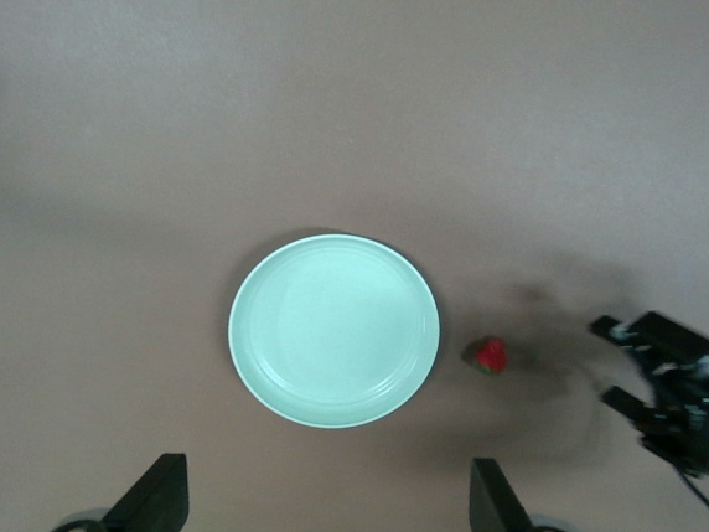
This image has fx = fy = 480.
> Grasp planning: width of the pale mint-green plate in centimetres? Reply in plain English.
roughly 19.9 cm
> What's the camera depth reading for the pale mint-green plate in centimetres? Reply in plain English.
Roughly 47.1 cm from the viewpoint.
